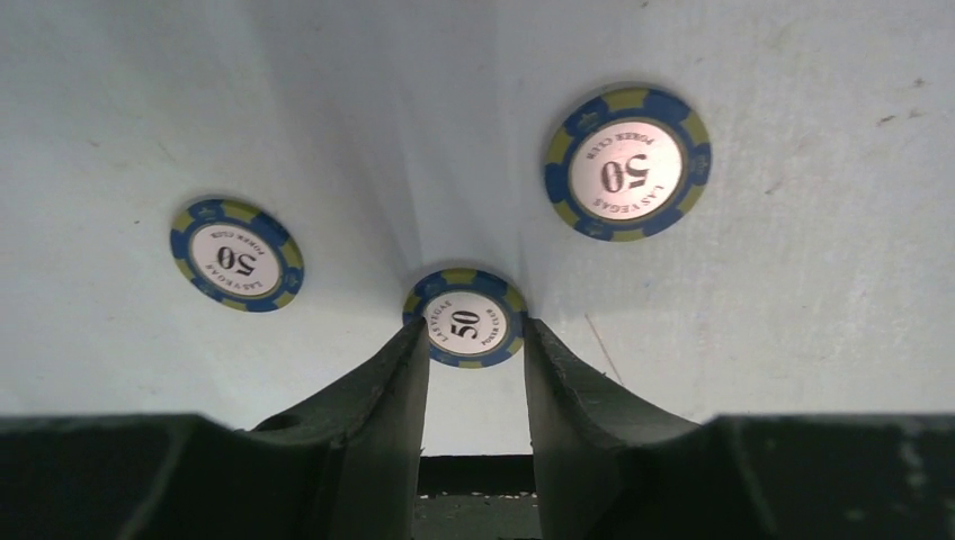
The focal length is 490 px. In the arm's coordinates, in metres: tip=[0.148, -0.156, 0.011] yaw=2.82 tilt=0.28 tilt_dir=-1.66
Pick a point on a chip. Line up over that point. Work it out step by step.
Chip: at (627, 160)
Going straight down, the gripper lands at: (475, 322)
Error right in the picture ≈ 0.037 m
Error up in the picture ≈ 0.056 m
Picture right, in the arm's axes = (cos(yaw), sin(yaw)) = (cos(2.82), sin(2.82)) = (-0.949, 0.316)
Picture up, in the arm's axes = (-sin(yaw), cos(yaw)) = (-0.316, -0.949)
Move = error right * picture right + error up * picture up = 0.037 * (-0.949, 0.316) + 0.056 * (-0.316, -0.949) = (-0.053, -0.041) m
Goal = tip + move = (0.148, -0.156) + (-0.053, -0.041) = (0.095, -0.197) m
Length of the move = sqrt((-0.053)^2 + (-0.041)^2) = 0.067 m
Already lined up (within 0.02 m)? 0.067 >= 0.02, so no
